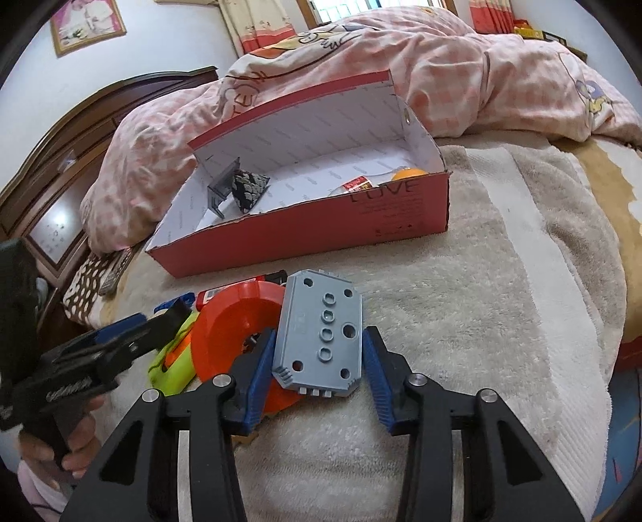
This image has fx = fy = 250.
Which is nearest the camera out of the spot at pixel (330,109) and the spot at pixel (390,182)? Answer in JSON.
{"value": "spot at pixel (390,182)"}
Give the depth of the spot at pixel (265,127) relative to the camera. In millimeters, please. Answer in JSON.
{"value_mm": 261}
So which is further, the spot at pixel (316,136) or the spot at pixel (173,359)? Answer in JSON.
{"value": "spot at pixel (316,136)"}
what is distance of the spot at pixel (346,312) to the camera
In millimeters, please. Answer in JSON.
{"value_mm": 126}
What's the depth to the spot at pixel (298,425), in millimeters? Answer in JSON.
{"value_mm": 108}
